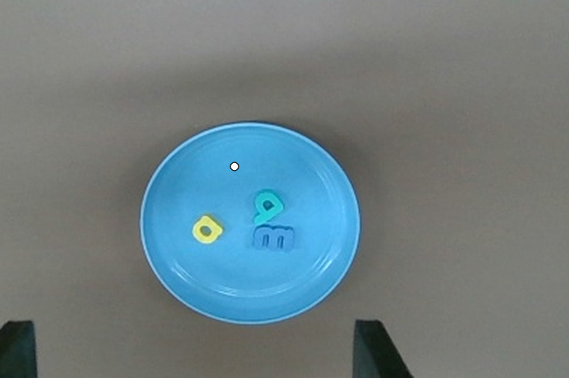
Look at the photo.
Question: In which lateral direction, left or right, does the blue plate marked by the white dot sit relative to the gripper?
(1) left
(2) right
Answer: 2

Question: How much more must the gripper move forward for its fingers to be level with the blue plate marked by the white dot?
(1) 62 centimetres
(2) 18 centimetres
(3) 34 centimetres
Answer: 3

